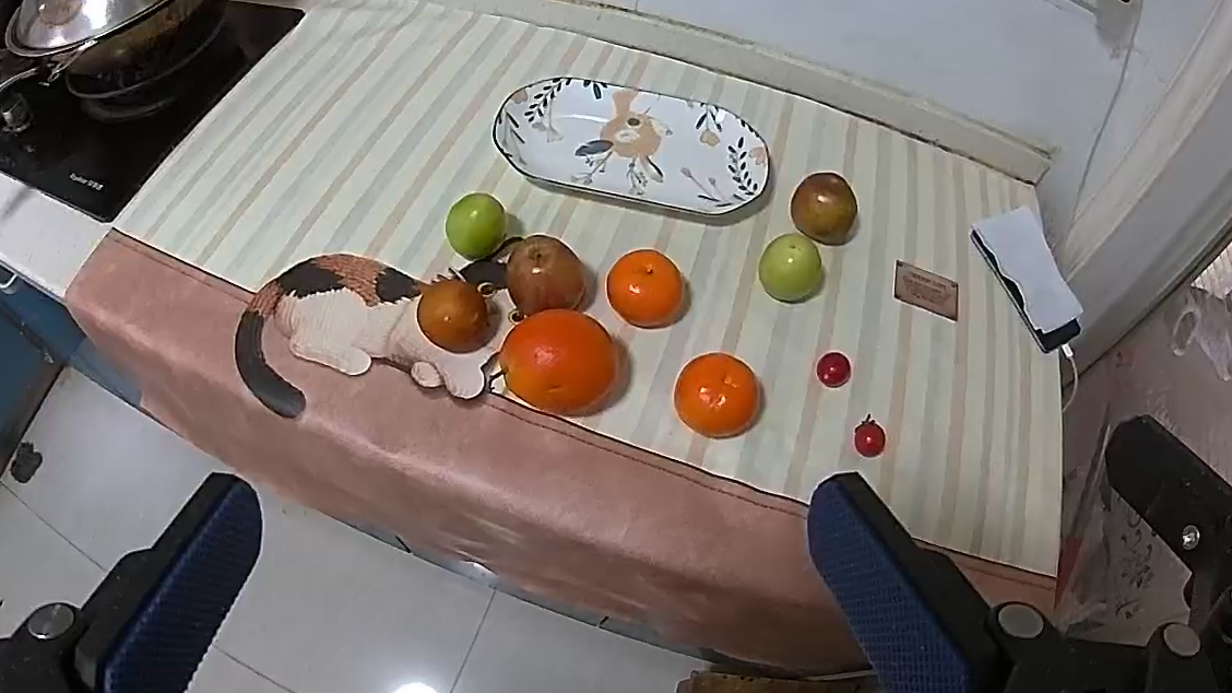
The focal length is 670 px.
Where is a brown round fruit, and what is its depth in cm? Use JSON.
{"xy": [547, 277], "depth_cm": 52.7}
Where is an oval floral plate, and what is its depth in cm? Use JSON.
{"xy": [578, 133], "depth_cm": 68.4}
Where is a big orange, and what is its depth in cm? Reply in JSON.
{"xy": [559, 356], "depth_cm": 47.8}
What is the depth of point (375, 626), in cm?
109.2
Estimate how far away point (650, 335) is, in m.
0.56
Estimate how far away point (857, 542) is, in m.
0.09
